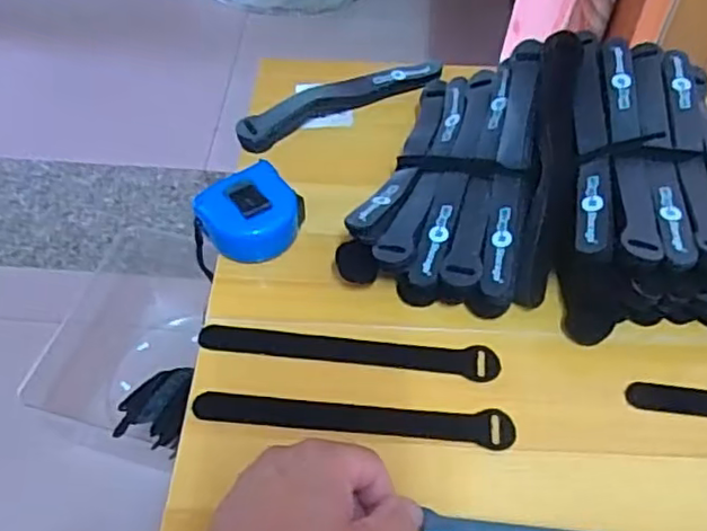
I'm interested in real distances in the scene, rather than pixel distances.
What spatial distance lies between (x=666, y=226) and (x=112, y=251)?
0.932 m

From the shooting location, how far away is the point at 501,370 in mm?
456

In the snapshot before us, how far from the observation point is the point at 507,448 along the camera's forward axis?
42.3 centimetres

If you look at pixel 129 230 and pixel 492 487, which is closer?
pixel 492 487

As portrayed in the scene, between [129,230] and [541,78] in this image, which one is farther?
[129,230]

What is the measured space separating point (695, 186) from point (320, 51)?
1.185 metres

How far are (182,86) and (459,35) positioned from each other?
592 millimetres

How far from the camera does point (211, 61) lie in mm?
1494

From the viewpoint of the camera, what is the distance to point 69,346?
983 mm

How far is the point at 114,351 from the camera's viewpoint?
3.360ft

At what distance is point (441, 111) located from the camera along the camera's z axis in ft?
1.855

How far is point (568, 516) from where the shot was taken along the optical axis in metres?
0.399

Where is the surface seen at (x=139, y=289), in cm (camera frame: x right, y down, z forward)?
(-32.6, 3.6, 105.9)

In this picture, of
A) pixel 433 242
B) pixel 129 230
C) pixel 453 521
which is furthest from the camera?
pixel 129 230

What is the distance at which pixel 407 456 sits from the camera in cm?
40.9

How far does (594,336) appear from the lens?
1.512ft

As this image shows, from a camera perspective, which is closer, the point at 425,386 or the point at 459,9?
the point at 425,386

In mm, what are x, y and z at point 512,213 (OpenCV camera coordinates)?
(111, -36, 484)

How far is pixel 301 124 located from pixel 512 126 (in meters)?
0.185

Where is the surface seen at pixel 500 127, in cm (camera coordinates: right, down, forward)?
(10.9, -10.2, 51.6)

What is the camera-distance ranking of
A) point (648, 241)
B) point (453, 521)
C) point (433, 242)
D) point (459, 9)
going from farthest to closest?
1. point (459, 9)
2. point (433, 242)
3. point (648, 241)
4. point (453, 521)

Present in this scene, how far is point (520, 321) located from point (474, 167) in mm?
119

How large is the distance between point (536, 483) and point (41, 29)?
1537 mm
